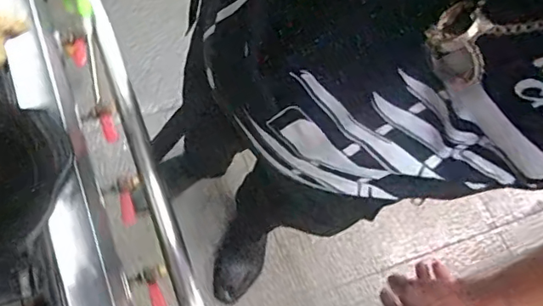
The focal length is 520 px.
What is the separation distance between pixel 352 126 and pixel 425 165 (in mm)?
52

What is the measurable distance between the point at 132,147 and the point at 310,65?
1.313ft

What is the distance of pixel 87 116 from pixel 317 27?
0.44m

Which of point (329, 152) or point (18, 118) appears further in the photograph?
point (18, 118)

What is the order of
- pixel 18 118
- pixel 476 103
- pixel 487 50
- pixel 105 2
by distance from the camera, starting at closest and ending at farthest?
pixel 487 50 → pixel 476 103 → pixel 18 118 → pixel 105 2

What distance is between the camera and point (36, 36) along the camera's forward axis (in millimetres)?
609

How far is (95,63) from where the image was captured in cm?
69.7

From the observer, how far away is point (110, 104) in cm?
69.5

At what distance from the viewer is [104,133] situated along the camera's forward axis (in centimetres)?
68.1

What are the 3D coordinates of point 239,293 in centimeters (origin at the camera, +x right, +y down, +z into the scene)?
(-9.0, 34.5, 133.7)

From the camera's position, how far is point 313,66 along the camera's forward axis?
0.35 meters

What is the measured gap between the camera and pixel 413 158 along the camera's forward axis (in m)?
0.37

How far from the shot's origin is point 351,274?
1.46 meters

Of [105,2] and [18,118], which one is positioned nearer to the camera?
[18,118]

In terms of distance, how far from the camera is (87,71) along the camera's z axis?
27.15 inches

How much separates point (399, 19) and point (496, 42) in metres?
0.05

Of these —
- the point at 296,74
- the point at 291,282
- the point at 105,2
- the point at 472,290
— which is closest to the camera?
the point at 296,74

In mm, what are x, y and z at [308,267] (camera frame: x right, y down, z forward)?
(82, 289, 1425)

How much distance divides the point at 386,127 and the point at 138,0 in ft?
1.62

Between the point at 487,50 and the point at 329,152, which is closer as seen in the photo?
the point at 487,50

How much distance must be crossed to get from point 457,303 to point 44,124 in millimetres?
503

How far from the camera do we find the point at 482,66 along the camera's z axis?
28.2cm

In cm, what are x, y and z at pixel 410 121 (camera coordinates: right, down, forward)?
(8.3, -2.2, 35.0)
